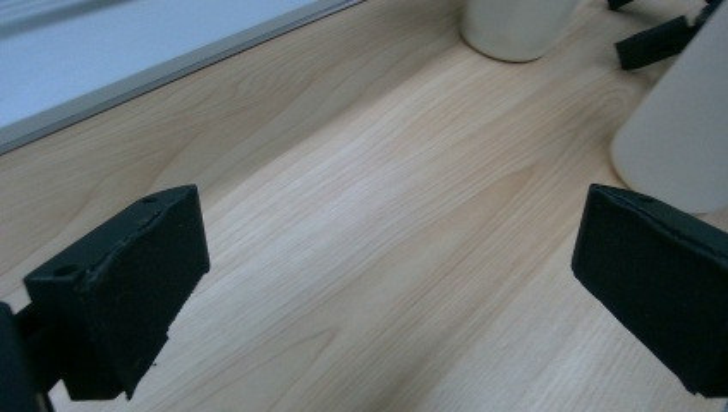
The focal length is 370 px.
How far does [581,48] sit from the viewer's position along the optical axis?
296 millimetres

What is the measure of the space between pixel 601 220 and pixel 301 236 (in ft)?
0.432

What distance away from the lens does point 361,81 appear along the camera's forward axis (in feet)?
0.820

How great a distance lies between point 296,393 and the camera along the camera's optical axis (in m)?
0.143

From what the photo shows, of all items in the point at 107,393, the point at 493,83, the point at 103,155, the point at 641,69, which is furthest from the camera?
the point at 641,69

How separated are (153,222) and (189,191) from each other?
0.044ft

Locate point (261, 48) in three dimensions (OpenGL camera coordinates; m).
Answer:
(-0.072, 0.111, -0.262)

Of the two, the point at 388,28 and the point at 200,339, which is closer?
the point at 200,339

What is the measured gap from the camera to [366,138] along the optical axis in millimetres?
221

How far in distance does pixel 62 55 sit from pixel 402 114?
0.207 meters

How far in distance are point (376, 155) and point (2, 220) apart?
18.5 cm

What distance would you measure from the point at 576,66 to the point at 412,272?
0.729 ft

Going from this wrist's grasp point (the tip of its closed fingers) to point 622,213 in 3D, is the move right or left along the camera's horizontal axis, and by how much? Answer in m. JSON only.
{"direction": "right", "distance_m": 0.042}

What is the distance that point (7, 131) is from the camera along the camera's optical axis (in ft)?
0.621

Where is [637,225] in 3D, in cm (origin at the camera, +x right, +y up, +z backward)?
(5.3, -0.4, -7.1)

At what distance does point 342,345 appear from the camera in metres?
0.155

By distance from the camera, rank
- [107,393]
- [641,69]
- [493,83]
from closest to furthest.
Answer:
[107,393]
[493,83]
[641,69]

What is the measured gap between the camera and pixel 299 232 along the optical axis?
0.183 metres

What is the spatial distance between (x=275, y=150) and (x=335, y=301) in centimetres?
9.4

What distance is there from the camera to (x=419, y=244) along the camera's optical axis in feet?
0.603

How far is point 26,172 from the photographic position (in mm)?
189

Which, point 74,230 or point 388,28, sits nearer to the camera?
point 74,230

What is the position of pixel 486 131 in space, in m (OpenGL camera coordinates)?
(0.076, 0.047, -0.232)

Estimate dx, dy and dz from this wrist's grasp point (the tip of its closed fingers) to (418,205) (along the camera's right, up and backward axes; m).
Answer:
(0.018, 0.003, -0.085)

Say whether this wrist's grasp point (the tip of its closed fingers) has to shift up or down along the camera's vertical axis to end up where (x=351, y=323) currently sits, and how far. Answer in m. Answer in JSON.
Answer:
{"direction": "down", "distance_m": 0.049}

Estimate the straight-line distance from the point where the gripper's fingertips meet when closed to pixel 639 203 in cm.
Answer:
5.9

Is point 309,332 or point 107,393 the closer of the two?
point 107,393
